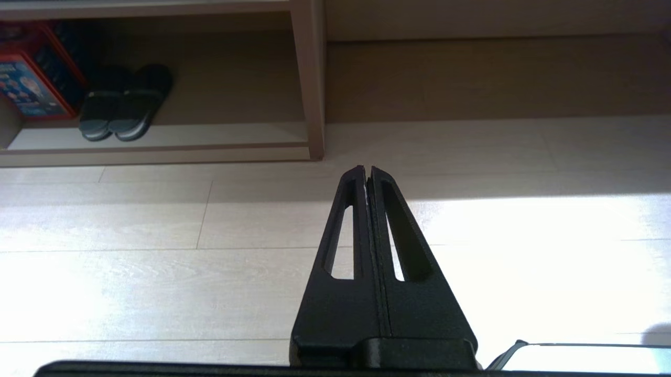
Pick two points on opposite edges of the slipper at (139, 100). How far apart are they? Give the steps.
Real span: about 10.7 cm
Edges: (124, 92), (157, 111)
Span in pixels = sqrt((157 - 124)^2 + (111 - 92)^2) = 38 px
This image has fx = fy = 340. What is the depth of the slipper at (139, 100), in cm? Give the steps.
Depth = focal length * real span / span in pixels = 340 * 10.7 / 38 = 95.7 cm
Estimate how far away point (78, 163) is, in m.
0.92
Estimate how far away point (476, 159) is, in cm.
90.3
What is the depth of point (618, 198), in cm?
82.6
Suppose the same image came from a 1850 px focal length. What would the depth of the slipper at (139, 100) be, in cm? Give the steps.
Depth = focal length * real span / span in pixels = 1850 * 10.7 / 38 = 520.9 cm
